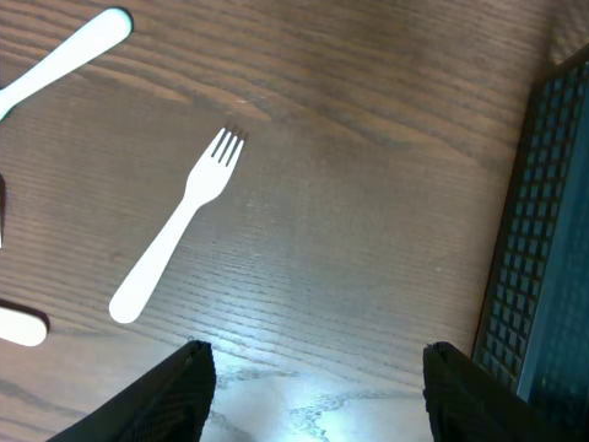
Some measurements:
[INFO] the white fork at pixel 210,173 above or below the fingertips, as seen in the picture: above
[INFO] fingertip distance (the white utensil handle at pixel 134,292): 9.4 in
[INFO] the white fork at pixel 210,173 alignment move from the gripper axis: 2.9 in left, 1.0 in down
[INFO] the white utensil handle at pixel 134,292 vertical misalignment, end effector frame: 4.1 in down
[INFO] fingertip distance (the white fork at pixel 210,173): 8.7 in
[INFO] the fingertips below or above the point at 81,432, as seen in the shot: above
